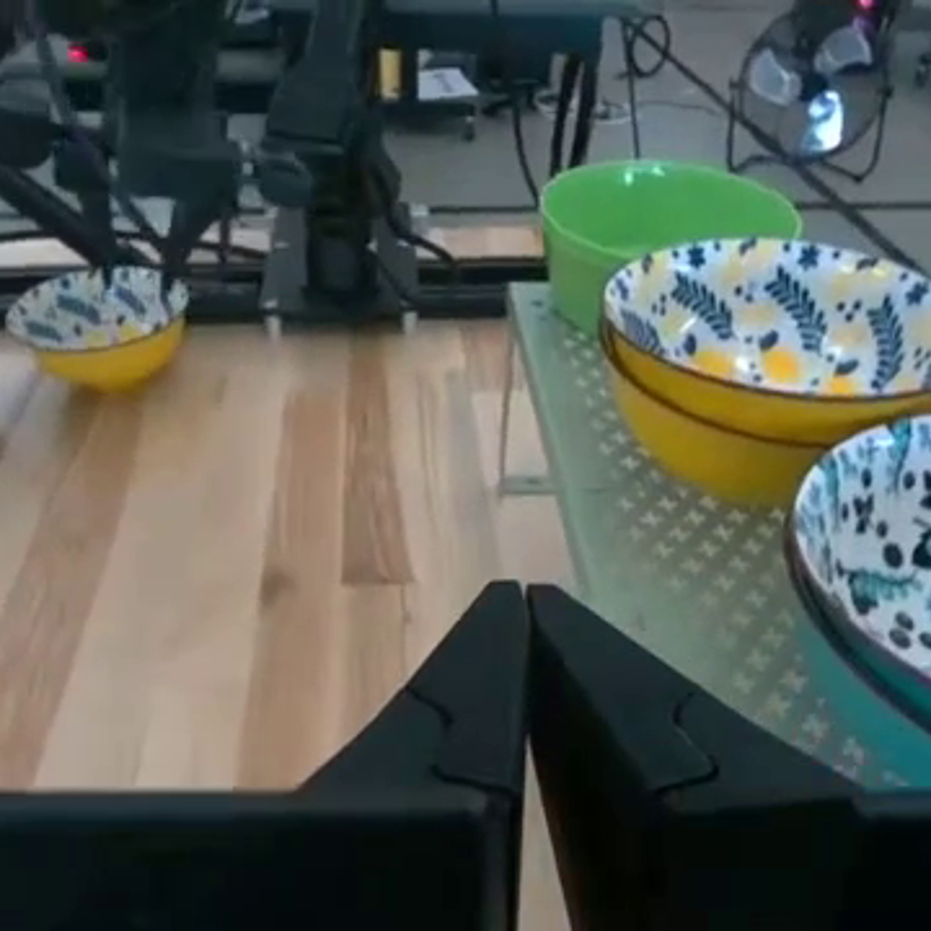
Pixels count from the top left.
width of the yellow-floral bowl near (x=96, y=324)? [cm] Just about 12.0 centimeters.
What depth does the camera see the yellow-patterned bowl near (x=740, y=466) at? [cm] Around 26.8 centimeters.
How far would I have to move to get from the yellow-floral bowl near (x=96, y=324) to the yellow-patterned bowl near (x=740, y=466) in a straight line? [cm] About 51.2 centimeters, straight-line.
